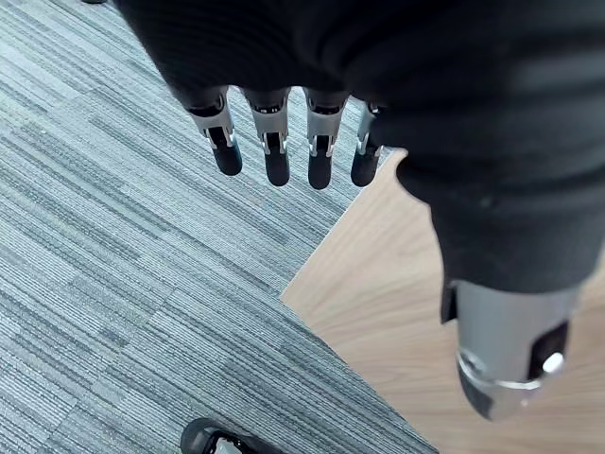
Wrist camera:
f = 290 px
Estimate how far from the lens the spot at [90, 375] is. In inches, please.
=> 17.1 in.
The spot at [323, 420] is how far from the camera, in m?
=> 0.508 m.
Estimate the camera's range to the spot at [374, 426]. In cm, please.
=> 53.0 cm.
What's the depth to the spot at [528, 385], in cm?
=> 6.3 cm.
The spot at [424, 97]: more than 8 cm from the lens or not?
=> No.
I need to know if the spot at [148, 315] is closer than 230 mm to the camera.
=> No.
